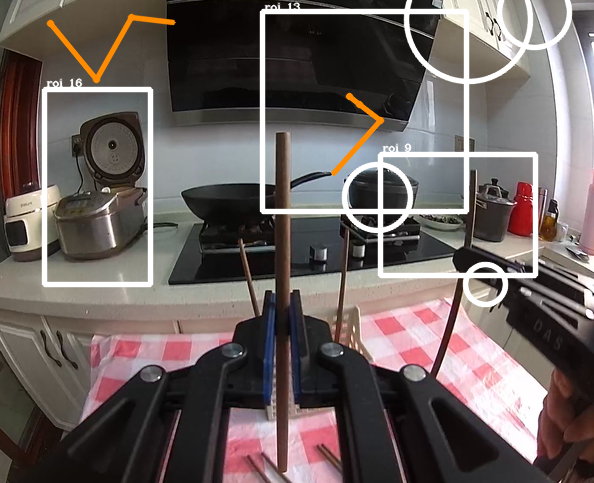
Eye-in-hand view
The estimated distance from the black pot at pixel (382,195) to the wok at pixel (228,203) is 43.0cm.
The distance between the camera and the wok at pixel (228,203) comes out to 59.7cm.
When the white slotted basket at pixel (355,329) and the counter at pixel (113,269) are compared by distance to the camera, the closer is the white slotted basket.
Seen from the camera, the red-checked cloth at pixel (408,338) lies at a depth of 50.1cm.
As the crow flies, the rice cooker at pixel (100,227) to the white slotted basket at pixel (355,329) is 66.2cm.
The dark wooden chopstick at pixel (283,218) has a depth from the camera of 11.0cm.
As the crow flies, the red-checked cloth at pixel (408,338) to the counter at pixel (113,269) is 71.4cm.
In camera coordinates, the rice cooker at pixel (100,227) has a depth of 56.4cm.
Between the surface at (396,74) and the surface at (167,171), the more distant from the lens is the surface at (167,171).
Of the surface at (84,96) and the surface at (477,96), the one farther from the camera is the surface at (477,96).
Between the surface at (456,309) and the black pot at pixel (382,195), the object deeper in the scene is the black pot at pixel (382,195).
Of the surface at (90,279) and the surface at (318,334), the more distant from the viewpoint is the surface at (90,279).
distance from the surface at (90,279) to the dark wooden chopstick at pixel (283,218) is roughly 63.2cm
